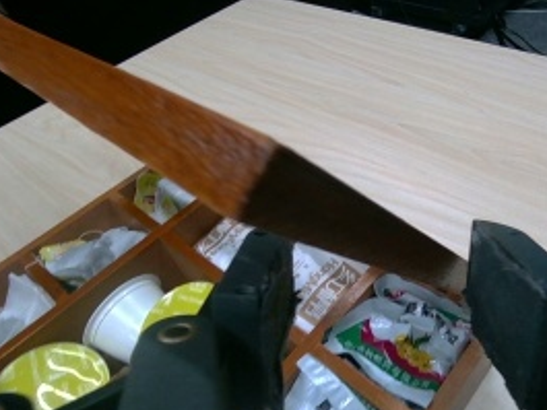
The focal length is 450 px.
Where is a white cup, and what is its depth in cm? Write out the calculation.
Position in the image: (112, 330)
Endpoints: (103, 351), (142, 274)
Span in pixels = √((142 − 103)² + (351 − 274)²) = 86 px
Real span ≈ 4.5 cm
Distance from the camera = focal length × real span ÷ span in pixels = 450 × 4.5 ÷ 86 = 23.5 cm
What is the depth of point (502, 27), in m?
1.648
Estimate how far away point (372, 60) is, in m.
0.485
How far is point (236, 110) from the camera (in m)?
0.451
